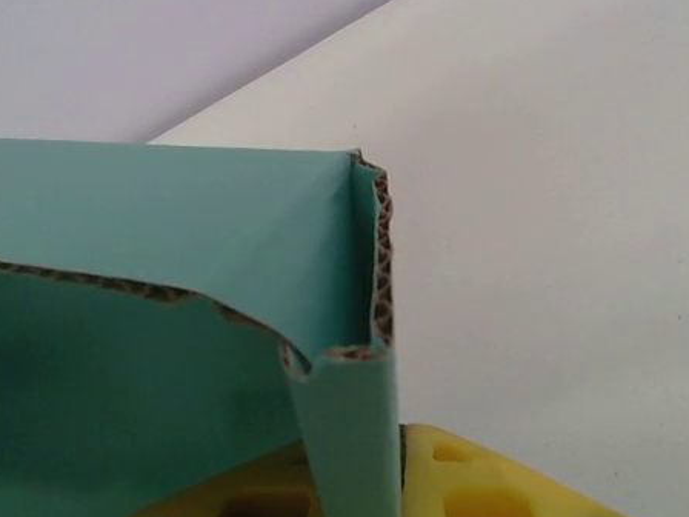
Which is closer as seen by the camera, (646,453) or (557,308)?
(646,453)

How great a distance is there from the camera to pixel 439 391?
27.7 cm

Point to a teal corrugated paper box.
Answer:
[93, 377]

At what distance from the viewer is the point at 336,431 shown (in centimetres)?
5.6

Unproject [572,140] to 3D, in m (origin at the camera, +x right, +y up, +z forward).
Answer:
(0.118, 0.061, 0.302)

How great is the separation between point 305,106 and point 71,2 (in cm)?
18.3

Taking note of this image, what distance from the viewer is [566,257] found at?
27.4 cm

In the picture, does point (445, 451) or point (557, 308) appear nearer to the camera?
point (445, 451)

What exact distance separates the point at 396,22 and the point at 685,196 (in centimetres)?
25.5

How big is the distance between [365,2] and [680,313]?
1.096ft

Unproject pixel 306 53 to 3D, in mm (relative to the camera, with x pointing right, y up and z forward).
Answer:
(-30, 163, 474)

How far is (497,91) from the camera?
0.346 m

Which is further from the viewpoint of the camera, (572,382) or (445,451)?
(572,382)

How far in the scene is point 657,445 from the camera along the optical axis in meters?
0.219

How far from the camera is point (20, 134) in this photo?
525 mm

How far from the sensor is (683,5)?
0.305m

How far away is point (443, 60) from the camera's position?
38.4 centimetres

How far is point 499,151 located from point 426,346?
4.58 inches
